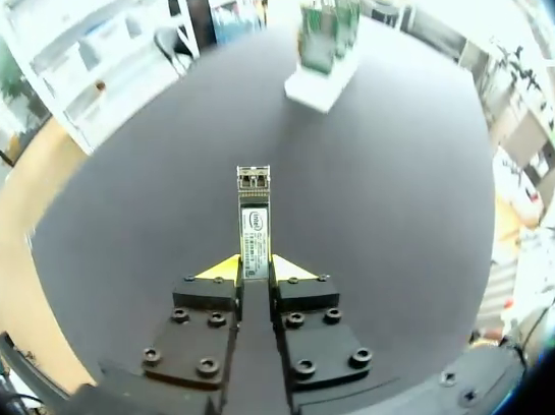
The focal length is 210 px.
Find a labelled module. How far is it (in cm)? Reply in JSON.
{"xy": [253, 179], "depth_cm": 10.9}
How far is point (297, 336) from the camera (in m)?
0.057
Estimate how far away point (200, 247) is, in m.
0.219
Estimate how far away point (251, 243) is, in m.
0.106
